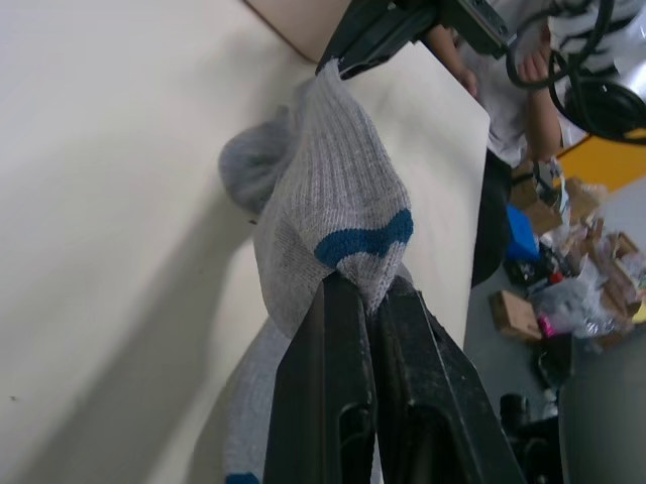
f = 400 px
The scene depth at the spot at pixel (262, 121) is 0.274m.
Comparing the spot at pixel (480, 142) and the spot at pixel (202, 258), the more distant object is the spot at pixel (480, 142).
A straight line from the spot at pixel (304, 177) to the spot at pixel (388, 456) would be 0.065m long.
The spot at pixel (334, 44) and the spot at pixel (201, 457) are 0.190m apart.
The actual distance between the spot at pixel (202, 258) and the spot at pixel (262, 121) is close to 0.122m.
From the look of it, the spot at pixel (388, 456) is 0.063m from the camera.
Of the spot at pixel (334, 44) and the spot at pixel (304, 177), the more distant from the viewpoint is the spot at pixel (334, 44).
The spot at pixel (201, 457) lies at roughly 0.145m from the camera.
